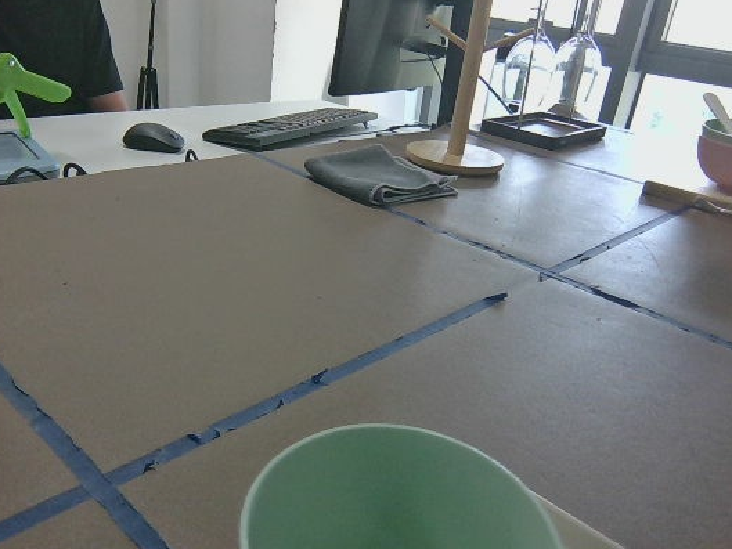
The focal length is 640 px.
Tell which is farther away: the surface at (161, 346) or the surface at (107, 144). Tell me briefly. The surface at (107, 144) is further.
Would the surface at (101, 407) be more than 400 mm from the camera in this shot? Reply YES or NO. NO
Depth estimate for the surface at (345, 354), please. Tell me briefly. I'd estimate 385 mm.
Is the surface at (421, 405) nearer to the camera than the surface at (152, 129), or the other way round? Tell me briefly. The surface at (421, 405) sits closer.
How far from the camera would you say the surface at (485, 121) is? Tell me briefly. It's about 1068 mm away.
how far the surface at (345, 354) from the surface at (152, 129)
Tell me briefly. roughly 891 mm
